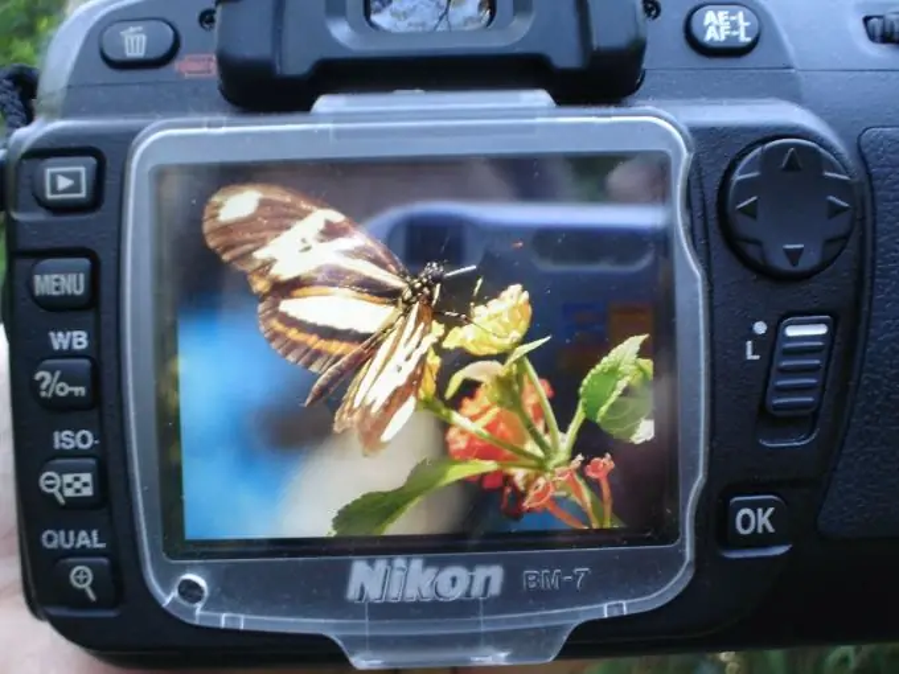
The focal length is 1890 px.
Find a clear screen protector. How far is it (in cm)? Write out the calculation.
Position in the image: (417, 377)
Edge pixels: (127, 369), (702, 389)
Span in the image = √((702 - 127)² + (389 - 369)²) = 575 px
Actual span ≈ 6.1 cm
Depth = focal length × actual span / span in the image = 1890 × 6.1 / 575 = 20.1 cm
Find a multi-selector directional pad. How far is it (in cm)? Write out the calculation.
Position in the image: (789, 208)
Edge pixels: (789, 275), (791, 139)
Span in the image = √((791 - 789)² + (275 - 139)²) = 136 px
Actual span ≈ 1.4 cm
Depth = focal length × actual span / span in the image = 1890 × 1.4 / 136 = 19.5 cm
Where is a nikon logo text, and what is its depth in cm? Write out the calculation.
Position in the image: (421, 582)
Edge pixels: (349, 582), (501, 582)
Span in the image = 501 - 349 = 152 px
Actual span ≈ 1.6 cm
Depth = focal length × actual span / span in the image = 1890 × 1.6 / 152 = 19.9 cm
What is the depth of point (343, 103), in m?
0.198
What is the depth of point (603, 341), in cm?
19.9
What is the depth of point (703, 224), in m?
0.199
